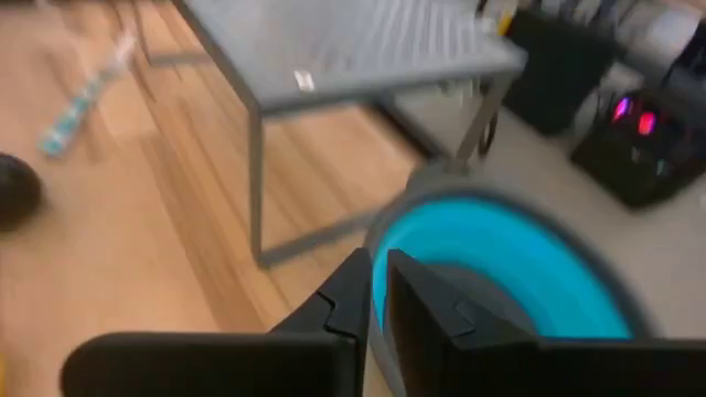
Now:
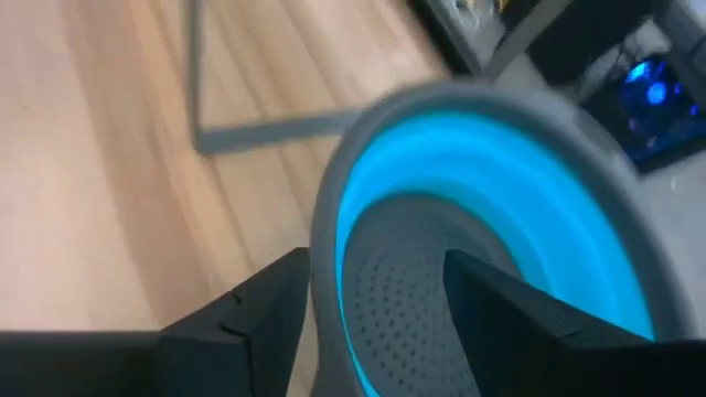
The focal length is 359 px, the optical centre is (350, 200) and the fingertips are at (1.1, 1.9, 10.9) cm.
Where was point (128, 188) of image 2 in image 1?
[219, 301]
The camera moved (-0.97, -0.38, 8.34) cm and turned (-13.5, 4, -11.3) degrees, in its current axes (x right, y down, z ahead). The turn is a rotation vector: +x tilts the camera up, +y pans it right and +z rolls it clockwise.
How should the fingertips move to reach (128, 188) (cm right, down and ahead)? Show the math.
Same point in image 1: (219, 301)
Lens distortion: small
With the camera's turn undone = (219, 301) rotated by (13.5, -4, 11.3) degrees = (185, 186)
Parallax in x = 185 - 128 = 57 px
Pixels from centre = 185 - 350 = -165 px
Depth = (focal length · move right - pixels from centre · move ahead) / parallax = (359 · (-0.97) - (-165) · 8.34) / 57 = (-348.23 - (-1376.1)) / 57 = 1027.87 / 57 = 18.0 cm
Right of the camera = (x - centre x) · depth / focal length = (128 - 350) · 18.0 / 359 = -11.1 cm
Down from the camera = (y - centre y) · depth / focal length = (188 - 200) · 18.0 / 359 = -0.6 cm
From the fingertips = (right, down, depth) - fingertips = (-11.1, -0.6, 18.0) - (1.1, 1.9, 10.9) = (-12.2, -2.5, 7.1) cm
Between the fingers? no
